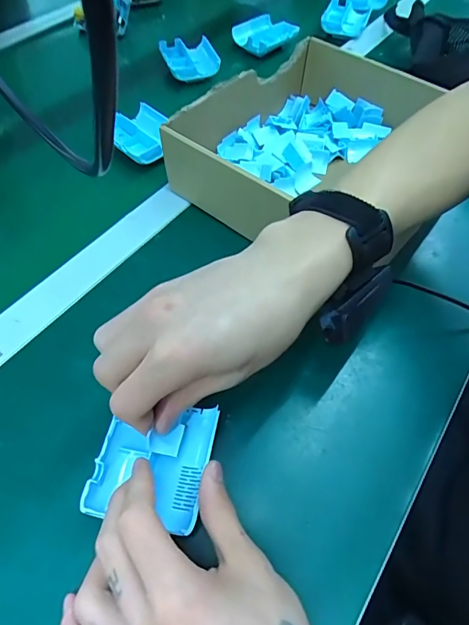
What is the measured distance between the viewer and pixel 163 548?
0.201m

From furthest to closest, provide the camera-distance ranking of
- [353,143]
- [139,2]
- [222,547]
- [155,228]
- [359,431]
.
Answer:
[139,2], [353,143], [155,228], [359,431], [222,547]

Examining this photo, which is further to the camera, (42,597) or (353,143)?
(353,143)

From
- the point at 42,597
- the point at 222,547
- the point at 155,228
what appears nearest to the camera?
the point at 222,547

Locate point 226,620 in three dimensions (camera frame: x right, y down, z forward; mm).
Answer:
(-3, 138, 186)

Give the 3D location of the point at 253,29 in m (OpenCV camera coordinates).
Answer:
(0.027, -0.402, 0.590)

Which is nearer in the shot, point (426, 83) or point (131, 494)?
point (131, 494)

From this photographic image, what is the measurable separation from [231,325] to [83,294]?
0.640 feet

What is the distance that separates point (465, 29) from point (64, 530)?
65.5cm

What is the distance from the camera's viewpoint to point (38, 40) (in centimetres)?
65.5

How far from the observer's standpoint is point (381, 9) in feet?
2.177

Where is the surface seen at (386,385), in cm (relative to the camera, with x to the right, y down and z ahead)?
(11.8, 5.7, 32.2)

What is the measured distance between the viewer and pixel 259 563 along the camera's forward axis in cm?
21.7

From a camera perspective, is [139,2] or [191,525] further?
[139,2]

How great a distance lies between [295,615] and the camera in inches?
7.94

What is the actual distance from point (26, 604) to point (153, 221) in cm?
31.8

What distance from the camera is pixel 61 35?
2.129ft

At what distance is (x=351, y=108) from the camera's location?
46.7cm

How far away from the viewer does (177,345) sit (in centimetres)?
20.7

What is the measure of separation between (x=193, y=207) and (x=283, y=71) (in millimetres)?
199

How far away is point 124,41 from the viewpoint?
0.659 meters

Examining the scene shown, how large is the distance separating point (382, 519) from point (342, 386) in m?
0.093

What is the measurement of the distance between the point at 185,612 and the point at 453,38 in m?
0.646
